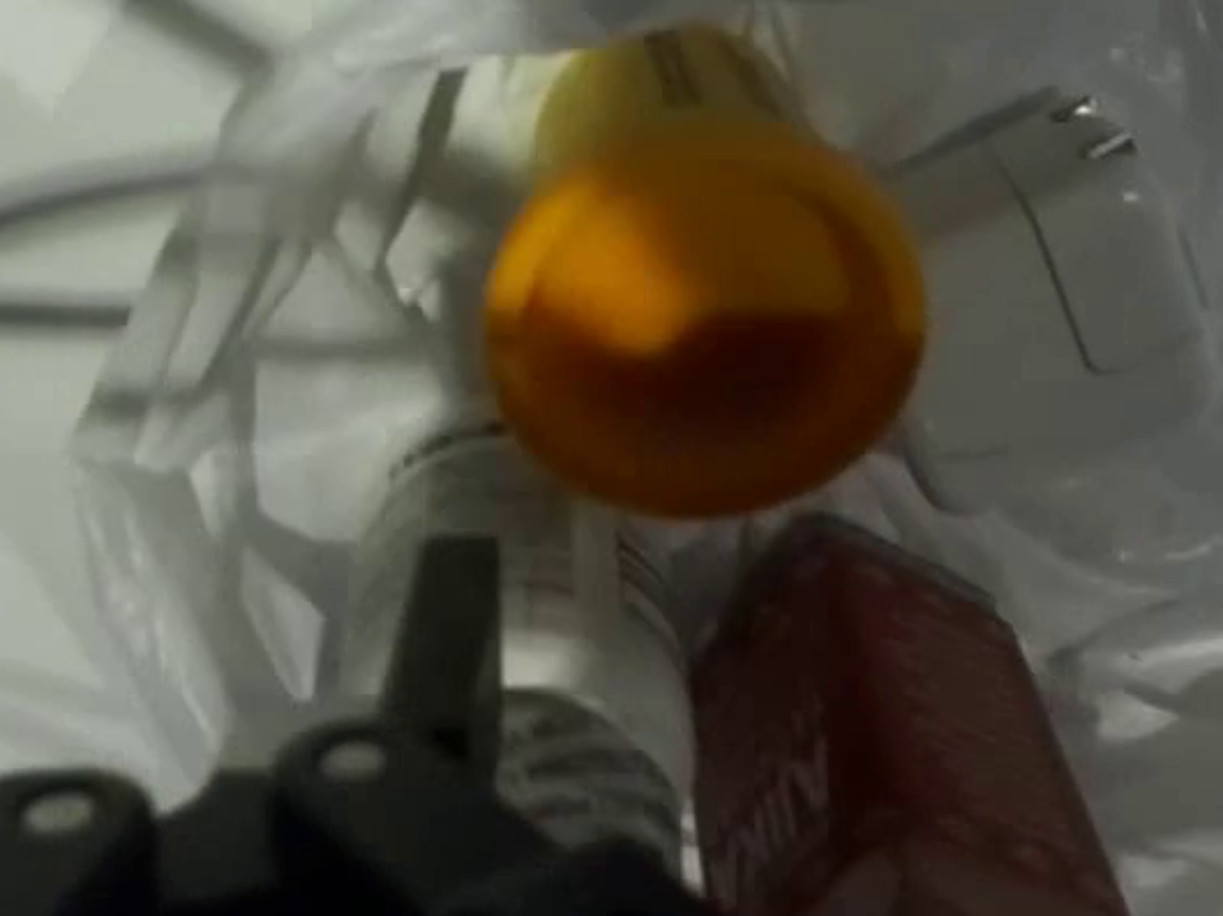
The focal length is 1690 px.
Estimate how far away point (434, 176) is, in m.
0.234
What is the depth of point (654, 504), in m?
0.201
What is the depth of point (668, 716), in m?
0.208
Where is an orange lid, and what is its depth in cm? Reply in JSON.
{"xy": [704, 289], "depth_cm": 19.2}
